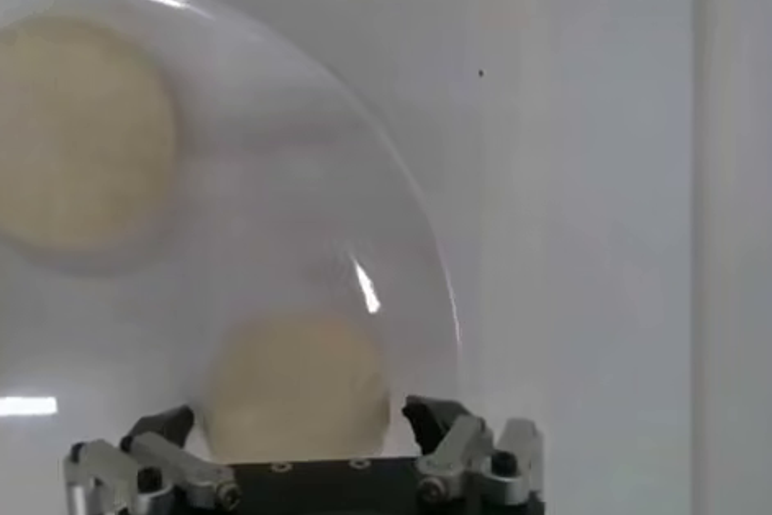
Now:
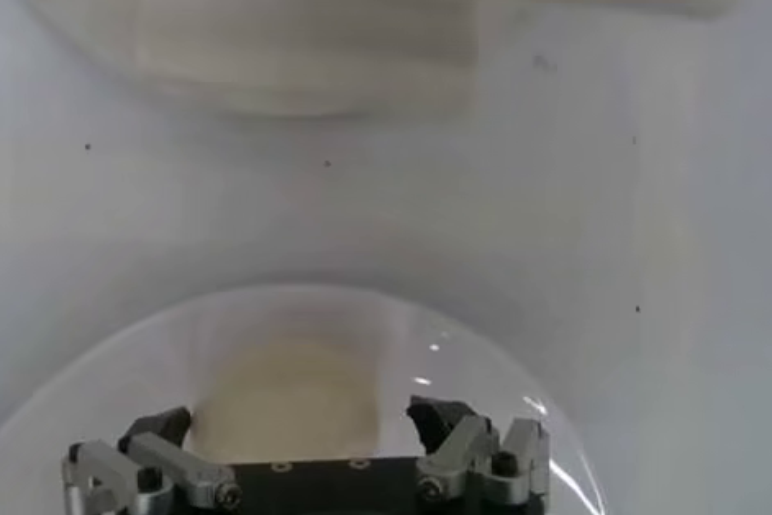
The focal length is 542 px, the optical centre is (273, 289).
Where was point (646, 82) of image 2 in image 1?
out of view
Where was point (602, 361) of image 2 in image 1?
[457, 122]
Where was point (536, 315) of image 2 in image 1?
[385, 65]
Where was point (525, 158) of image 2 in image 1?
out of view
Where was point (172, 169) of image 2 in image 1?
out of view
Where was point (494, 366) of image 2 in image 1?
[332, 99]
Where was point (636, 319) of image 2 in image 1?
[493, 82]
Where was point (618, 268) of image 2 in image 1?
[474, 25]
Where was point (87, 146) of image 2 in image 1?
out of view
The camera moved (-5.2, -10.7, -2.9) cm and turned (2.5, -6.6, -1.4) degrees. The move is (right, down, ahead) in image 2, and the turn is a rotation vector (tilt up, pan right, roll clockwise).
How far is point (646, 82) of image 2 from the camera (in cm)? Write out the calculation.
In image 1: out of view, so can't triangulate
Depth by eye ~ 30.1 cm
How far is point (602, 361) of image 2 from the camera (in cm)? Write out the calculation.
In image 1: (457, 122)
Lens distortion: small
With the camera's turn undone = (457, 122) rotated by (-2.5, 6.6, 1.4) degrees = (531, 146)
Parallax in y = 146 - 361 = -215 px
Pixels from centre = 146 - 289 = -143 px
Depth = (focal length * move down - pixels from centre * move ahead) / parallax = (542 * (-10.7) - (-143) * (-2.9)) / (-215) = (-5799.4 - 414.7) / (-215) = -6214.1 / (-215) = 28.9 cm
